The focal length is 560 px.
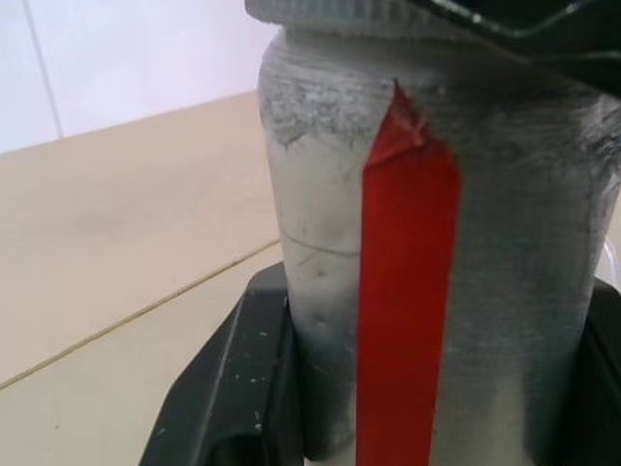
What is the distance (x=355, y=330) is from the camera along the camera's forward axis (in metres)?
0.065

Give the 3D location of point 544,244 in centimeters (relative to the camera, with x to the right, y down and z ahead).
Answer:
(2.5, 0.1, 5.6)

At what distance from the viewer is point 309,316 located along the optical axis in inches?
2.72

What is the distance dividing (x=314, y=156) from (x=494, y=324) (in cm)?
2.7

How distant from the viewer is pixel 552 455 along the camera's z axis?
0.074m

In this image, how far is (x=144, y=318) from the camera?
283mm

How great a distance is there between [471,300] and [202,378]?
0.107 ft

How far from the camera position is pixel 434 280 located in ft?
0.188

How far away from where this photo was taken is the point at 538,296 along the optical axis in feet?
0.193

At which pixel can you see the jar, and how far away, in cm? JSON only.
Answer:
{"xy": [434, 254], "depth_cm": 5.6}

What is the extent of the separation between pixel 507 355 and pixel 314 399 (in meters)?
0.027

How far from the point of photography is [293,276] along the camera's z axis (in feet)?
0.228

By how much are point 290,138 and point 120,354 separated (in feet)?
0.731

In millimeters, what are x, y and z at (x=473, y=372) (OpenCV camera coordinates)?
(19, 16, 62)

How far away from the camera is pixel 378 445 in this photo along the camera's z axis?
2.60 inches
